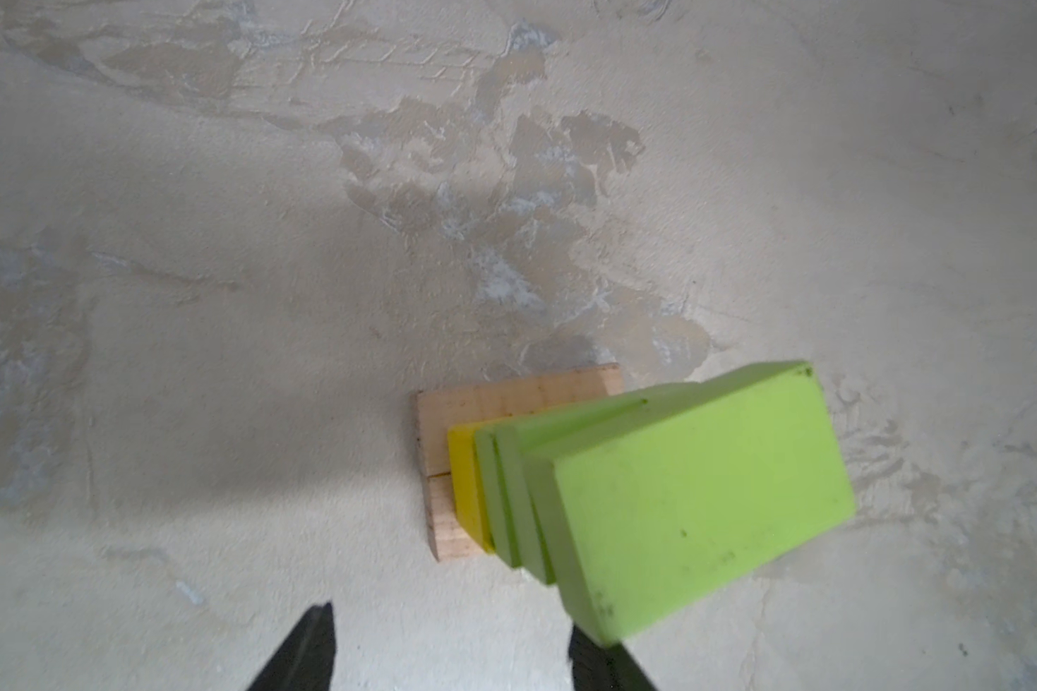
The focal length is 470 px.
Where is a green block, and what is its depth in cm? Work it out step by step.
Location: (685, 490)
Edge pixels: (550, 556), (833, 433)
Span in the image = √((833 − 550)² + (556 − 433)²) = 309 px
Actual span ≈ 6.2 cm
Distance from the camera = focal length × actual span ÷ span in the image = 470 × 6.2 ÷ 309 = 9.4 cm
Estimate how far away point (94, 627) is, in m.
0.14
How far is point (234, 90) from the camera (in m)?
0.17
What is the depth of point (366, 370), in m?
0.17
